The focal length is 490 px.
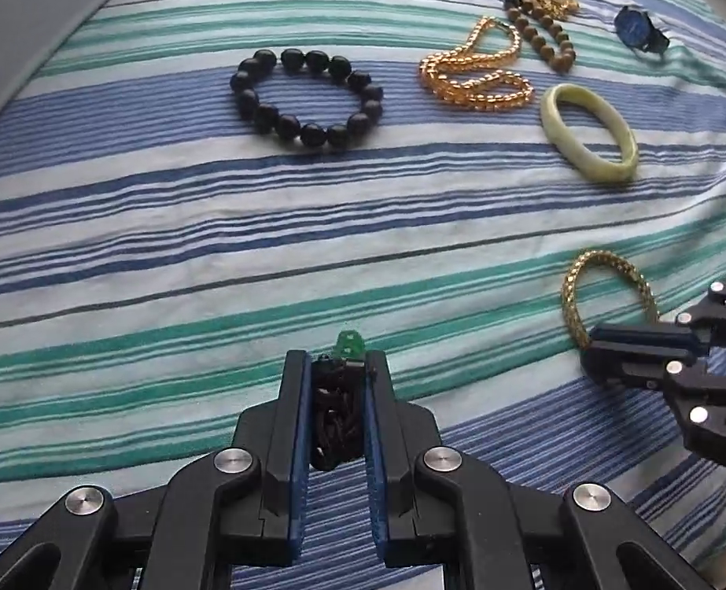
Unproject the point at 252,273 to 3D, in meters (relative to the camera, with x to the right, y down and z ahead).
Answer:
(-0.044, -0.008, 0.192)

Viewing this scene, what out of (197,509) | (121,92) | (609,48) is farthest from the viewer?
(609,48)

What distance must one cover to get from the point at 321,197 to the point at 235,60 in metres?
0.102

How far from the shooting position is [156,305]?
176 millimetres

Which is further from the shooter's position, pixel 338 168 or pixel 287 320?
pixel 338 168

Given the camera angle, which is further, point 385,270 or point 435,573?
point 385,270

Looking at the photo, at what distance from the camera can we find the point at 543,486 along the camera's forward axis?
18.7 centimetres

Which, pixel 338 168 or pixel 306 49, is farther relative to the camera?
pixel 306 49

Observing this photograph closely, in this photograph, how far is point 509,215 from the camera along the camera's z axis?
24.2 cm

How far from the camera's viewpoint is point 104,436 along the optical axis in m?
0.152

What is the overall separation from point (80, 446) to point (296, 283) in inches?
4.22

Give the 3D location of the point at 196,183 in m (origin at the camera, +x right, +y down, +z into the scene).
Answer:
(-0.073, -0.048, 0.201)

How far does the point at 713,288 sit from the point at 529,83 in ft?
0.589

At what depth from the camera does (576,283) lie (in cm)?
23.5

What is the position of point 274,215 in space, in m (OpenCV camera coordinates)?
(-0.038, -0.034, 0.205)

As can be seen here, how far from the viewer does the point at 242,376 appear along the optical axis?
0.577 feet

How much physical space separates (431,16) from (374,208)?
0.183 metres

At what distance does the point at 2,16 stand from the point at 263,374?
8.19 inches

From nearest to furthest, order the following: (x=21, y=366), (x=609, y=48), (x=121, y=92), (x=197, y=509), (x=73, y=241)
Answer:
(x=197, y=509), (x=21, y=366), (x=73, y=241), (x=121, y=92), (x=609, y=48)

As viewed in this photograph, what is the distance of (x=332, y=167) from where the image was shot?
224 millimetres

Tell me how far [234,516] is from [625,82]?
42.5cm

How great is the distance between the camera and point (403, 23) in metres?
0.290

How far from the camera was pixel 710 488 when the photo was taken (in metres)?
0.208
